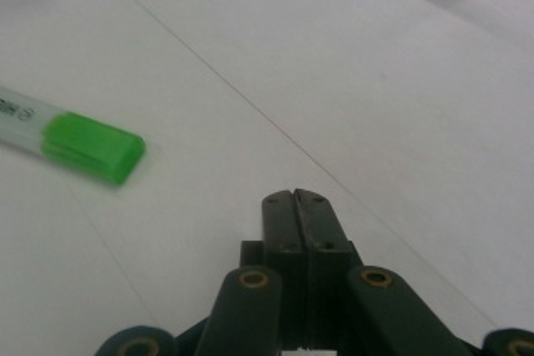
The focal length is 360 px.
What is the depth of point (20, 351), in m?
0.131
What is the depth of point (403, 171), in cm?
15.4
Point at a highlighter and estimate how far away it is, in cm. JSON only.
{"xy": [92, 146], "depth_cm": 15.3}
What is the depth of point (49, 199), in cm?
15.9
